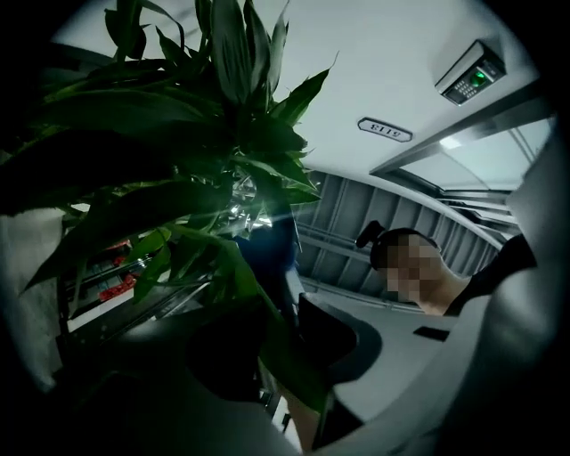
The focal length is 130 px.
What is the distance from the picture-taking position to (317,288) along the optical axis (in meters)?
2.046

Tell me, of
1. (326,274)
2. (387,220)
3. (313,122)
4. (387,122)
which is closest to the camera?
(387,122)

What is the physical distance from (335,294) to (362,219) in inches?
50.40

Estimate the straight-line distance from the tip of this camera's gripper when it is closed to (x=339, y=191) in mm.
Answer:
2109

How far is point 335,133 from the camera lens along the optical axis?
2.141ft

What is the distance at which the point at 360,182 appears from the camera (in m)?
1.830

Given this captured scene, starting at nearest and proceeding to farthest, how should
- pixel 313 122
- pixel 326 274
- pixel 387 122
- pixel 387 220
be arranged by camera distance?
pixel 387 122 < pixel 313 122 < pixel 387 220 < pixel 326 274

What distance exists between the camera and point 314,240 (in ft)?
7.066

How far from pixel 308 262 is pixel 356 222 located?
1060 mm

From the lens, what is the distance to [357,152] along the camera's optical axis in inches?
32.59

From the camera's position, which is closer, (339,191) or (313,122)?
(313,122)

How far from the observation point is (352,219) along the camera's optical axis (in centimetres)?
197.6

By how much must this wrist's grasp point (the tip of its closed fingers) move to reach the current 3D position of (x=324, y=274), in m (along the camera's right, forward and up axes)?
(0.742, 2.183, -0.827)

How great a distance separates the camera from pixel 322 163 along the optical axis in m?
1.430

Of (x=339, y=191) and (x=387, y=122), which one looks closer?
(x=387, y=122)

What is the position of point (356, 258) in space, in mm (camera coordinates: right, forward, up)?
(1213, 2026, -540)

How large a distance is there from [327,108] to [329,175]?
162.5cm

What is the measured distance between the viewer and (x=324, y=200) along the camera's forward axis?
2.056m

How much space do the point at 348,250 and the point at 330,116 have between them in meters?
1.963

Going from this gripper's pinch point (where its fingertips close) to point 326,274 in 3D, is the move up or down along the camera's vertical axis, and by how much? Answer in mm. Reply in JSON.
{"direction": "down", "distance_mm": 825}

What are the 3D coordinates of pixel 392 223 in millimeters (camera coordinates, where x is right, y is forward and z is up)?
(1729, 1791, 33)

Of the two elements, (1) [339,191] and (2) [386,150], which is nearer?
(2) [386,150]

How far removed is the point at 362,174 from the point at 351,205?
2.153 feet

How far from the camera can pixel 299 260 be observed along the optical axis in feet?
7.745

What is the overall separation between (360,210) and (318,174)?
2.846ft

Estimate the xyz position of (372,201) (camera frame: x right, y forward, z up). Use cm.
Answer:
(136.1, 180.9, 37.1)
